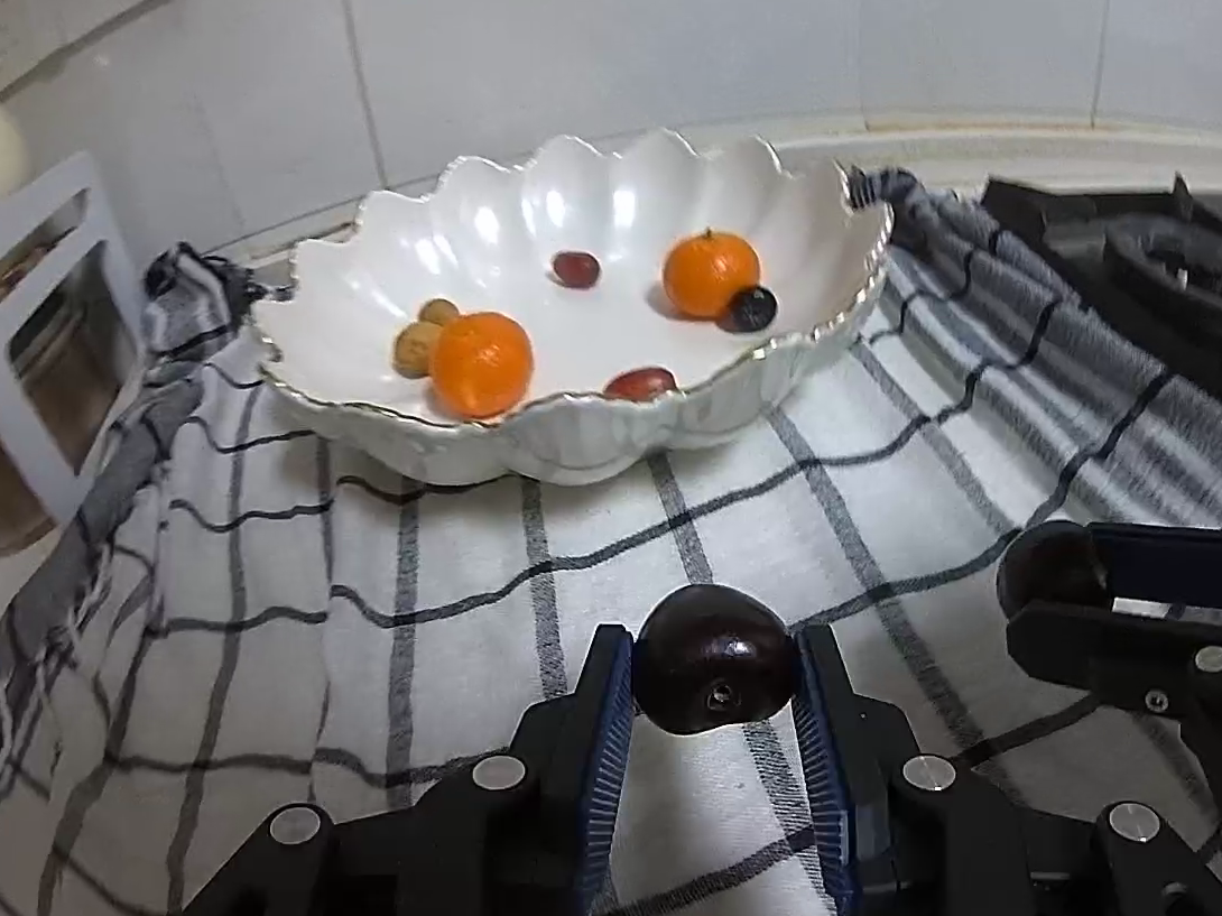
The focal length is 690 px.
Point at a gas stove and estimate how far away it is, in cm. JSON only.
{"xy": [1192, 290], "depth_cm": 26.8}
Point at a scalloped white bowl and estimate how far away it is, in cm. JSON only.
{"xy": [731, 395], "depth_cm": 20.9}
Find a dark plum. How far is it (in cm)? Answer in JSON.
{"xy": [715, 657], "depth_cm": 10.8}
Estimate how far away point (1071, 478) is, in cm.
23.2
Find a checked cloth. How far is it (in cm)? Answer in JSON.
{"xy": [452, 638], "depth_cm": 20.8}
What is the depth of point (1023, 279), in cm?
28.9
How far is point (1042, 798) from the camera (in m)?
0.159
